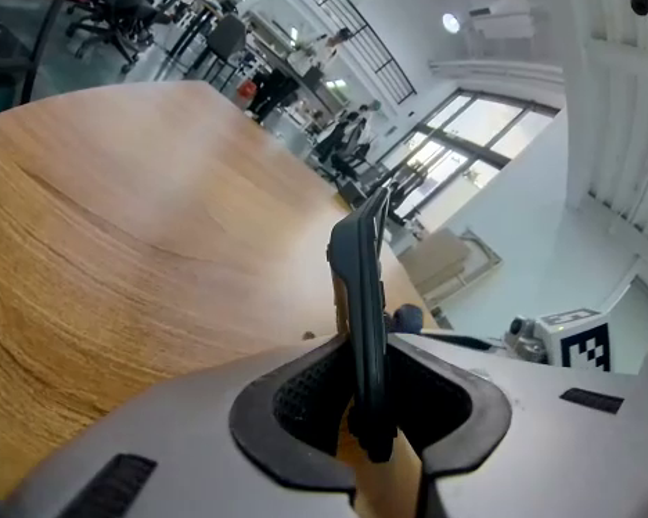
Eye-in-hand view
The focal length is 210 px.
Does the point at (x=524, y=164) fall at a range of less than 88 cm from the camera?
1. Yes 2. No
2.

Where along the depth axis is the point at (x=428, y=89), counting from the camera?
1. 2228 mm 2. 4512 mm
2.

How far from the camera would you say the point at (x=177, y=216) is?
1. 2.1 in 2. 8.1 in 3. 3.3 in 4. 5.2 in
2.

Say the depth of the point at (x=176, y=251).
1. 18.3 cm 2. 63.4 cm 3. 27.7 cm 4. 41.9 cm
1.

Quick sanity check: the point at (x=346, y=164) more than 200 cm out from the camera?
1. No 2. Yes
2.

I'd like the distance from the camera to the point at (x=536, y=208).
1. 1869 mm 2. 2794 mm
1.

